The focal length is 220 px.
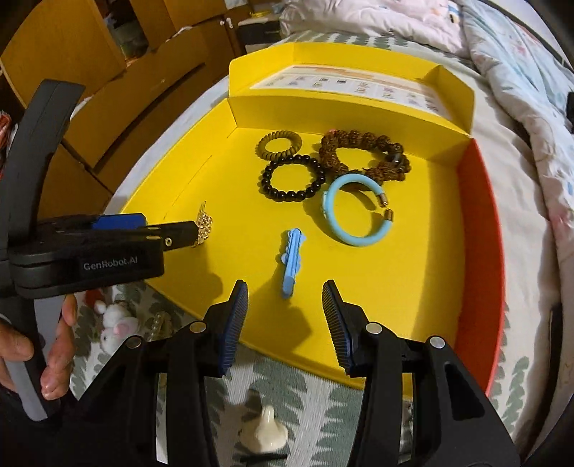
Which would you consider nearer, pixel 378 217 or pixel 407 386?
pixel 407 386

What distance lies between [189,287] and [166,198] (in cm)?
11.4

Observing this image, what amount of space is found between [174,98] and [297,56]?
0.776 metres

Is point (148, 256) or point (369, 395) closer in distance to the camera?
point (369, 395)

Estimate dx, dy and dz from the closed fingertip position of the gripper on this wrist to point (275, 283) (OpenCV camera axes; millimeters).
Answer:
(-7, 5, 43)

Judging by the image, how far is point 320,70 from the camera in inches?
12.62

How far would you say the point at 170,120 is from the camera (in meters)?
0.902

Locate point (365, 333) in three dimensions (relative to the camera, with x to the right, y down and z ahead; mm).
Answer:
(31, 39, 73)

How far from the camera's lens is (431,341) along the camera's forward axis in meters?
0.062

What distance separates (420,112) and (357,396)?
0.934 ft

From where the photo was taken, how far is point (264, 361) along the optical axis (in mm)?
151

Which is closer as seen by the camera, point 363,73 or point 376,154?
point 376,154

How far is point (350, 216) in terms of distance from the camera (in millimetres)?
192

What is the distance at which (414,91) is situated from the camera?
0.246 meters

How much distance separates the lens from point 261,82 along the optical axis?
291 millimetres

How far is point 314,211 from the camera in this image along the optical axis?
7.93 inches

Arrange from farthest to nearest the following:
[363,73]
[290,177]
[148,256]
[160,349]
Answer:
[363,73] → [290,177] → [148,256] → [160,349]

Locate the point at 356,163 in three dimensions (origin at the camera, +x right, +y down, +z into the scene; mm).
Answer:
(81, -73, 227)

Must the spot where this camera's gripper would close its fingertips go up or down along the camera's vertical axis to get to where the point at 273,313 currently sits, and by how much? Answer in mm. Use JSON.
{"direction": "down", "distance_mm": 26}

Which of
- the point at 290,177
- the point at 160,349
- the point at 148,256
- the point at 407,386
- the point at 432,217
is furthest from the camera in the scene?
the point at 290,177

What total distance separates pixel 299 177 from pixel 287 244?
83mm

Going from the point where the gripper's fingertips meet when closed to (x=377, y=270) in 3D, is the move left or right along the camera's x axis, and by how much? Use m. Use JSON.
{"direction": "right", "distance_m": 0.073}

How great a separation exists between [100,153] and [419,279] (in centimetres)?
96.7

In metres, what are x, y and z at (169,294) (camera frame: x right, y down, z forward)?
(-0.106, 0.059, 0.182)

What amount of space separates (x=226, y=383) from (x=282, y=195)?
177 millimetres

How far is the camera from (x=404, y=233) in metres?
0.175

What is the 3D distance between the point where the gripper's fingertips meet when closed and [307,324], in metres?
0.042
